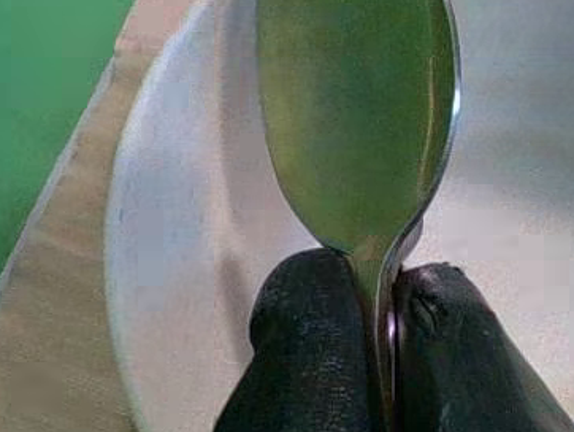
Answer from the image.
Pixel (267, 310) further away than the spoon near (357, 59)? No
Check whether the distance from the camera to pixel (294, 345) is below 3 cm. No
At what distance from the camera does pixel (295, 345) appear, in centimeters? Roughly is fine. 7 cm
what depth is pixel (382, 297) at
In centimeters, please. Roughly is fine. 9 cm
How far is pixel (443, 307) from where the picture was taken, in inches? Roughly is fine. 3 in
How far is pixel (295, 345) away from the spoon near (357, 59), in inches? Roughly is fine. 2 in
